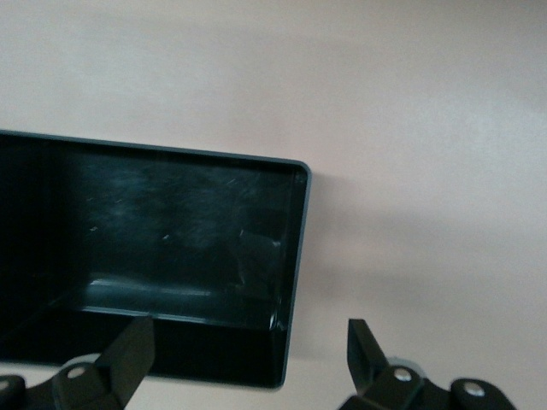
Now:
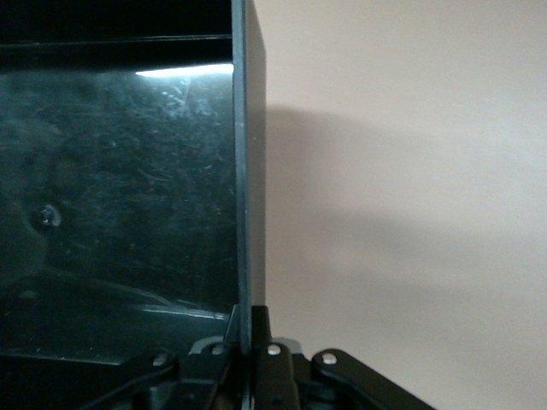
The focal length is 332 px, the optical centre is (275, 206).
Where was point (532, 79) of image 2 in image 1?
[365, 77]
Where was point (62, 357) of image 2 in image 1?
out of view
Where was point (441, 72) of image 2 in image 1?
[292, 72]
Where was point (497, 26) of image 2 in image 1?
[333, 35]
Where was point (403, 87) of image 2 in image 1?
[263, 85]
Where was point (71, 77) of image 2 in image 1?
out of view
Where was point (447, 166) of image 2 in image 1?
[303, 149]
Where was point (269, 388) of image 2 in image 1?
on the gripper
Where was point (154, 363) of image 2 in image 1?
on the gripper
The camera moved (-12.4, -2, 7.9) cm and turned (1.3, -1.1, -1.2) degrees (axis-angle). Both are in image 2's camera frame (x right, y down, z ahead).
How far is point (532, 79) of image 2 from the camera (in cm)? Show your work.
Same point in image 1: (365, 77)
Lens distortion: small
With the camera's turn undone = (365, 77) rotated by (-1.3, 1.1, 1.2) degrees = (374, 87)
Shift in x = 374 - 532 = -158 px
Pixels from centre = 374 - 275 = 99 px
Depth = (focal length × move right - pixels from centre × move ahead) / shift = (332 × (-12.4) - 99 × 7.9) / (-158) = (-4116.8 - 782.1) / (-158) = -4898.9 / (-158) = 31.0 cm
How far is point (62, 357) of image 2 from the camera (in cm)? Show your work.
Same point in image 1: out of view, so can't triangulate
Depth ≈ 23.8 cm
